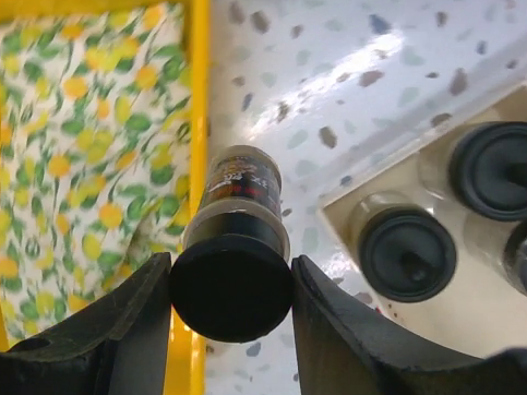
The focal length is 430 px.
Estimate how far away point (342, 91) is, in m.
0.378
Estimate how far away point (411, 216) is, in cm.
27.5
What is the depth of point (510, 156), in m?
0.256
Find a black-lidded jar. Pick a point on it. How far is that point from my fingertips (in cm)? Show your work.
Where the fingertips would meet: at (232, 266), depth ~ 14.9 cm
Black-lidded jar: at (503, 169), depth ~ 25.7 cm
Forward = object depth - fingertip depth = 25.7 - 14.9 = 10.8 cm
Right of the fingertips ~ 16.2 cm
Down from the fingertips ~ -4.5 cm
Total distance = sqrt(forward**2 + right**2 + down**2) = sqrt(10.8**2 + 16.2**2 + (-4.5)**2) = 20.0 cm
